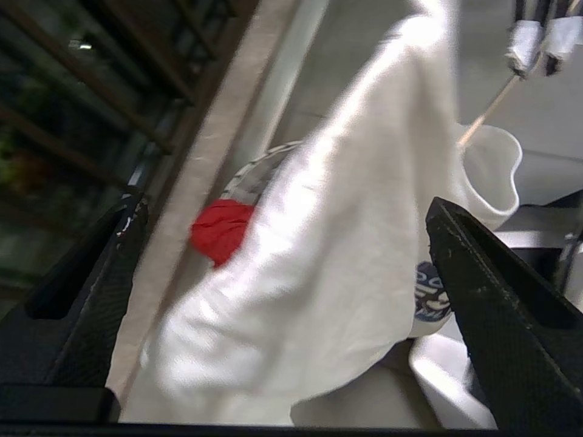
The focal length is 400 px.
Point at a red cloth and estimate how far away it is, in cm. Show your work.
Position in the image: (218, 226)
Endpoints: (201, 253), (240, 203)
Size in pixels = √((240 − 201)² + (253 − 203)²) = 63 px
Physical size ≈ 12.6 cm
Depth = focal length × physical size / size in pixels = 400 × 12.6 / 63 = 80.0 cm
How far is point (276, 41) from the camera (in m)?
0.983
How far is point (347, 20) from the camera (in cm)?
123.5
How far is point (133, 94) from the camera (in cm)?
83.0
